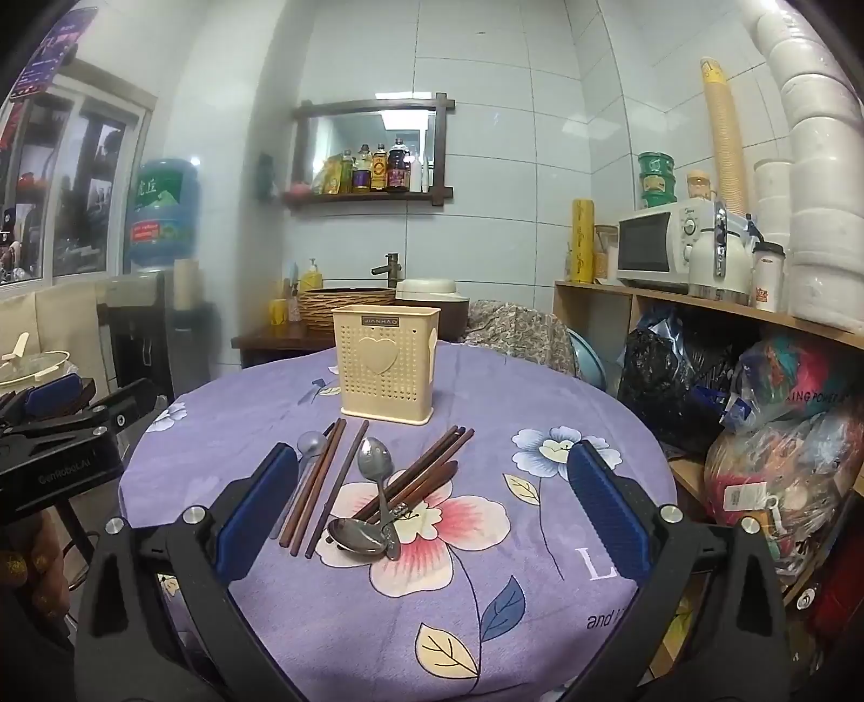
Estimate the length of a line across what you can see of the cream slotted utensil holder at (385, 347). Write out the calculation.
Actual span ≈ 13.6 cm
Opposite edges: (338, 361), (434, 366)
Span in pixels = √((434 - 338)² + (366 - 361)²) = 96 px
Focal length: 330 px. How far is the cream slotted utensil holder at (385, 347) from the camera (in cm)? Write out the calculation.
Distance from the camera = focal length × actual span / span in pixels = 330 × 13.6 / 96 = 46.8 cm
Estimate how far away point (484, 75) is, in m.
1.221
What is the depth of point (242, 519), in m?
0.068
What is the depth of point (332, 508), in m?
0.271
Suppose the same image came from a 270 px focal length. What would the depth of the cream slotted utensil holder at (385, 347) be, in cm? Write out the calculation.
Distance from the camera = focal length × actual span / span in pixels = 270 × 13.6 / 96 = 38.2 cm
